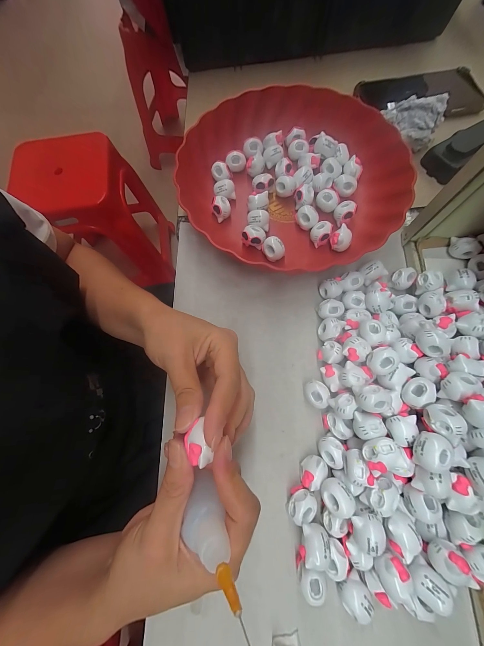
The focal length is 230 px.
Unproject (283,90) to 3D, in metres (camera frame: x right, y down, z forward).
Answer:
(0.051, -0.285, 0.288)

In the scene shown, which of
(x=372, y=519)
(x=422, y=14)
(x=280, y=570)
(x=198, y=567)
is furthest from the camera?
(x=422, y=14)

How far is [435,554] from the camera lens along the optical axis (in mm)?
164

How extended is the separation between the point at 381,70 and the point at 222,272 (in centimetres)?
47.6

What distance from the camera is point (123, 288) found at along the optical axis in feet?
0.757

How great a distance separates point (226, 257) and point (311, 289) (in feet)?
0.338

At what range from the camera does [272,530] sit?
0.201m

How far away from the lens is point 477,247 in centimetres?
23.1

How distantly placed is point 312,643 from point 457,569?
121mm

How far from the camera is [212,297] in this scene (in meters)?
0.270

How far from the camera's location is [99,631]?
0.143 m

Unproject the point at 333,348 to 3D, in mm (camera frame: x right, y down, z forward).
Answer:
(85, 24, 220)

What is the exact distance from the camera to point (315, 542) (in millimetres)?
173

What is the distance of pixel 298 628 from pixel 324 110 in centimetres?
51.5

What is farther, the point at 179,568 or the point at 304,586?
the point at 304,586

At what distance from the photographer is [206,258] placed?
0.904 feet

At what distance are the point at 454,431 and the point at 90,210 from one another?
32.33 inches

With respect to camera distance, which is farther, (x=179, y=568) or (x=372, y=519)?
(x=372, y=519)

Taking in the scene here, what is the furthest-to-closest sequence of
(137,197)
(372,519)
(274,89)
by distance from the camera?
1. (137,197)
2. (274,89)
3. (372,519)

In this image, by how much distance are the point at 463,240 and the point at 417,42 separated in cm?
39.0

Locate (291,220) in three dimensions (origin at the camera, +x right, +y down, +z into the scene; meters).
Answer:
(0.059, -0.123, 0.283)

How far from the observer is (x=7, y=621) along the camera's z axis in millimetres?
161

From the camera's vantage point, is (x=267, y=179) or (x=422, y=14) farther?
(x=422, y=14)
